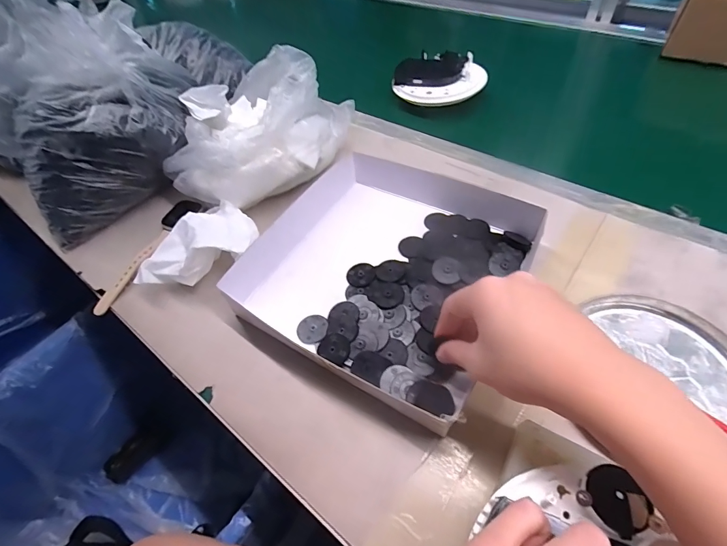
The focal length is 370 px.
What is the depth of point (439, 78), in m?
0.48
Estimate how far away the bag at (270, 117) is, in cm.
40.7
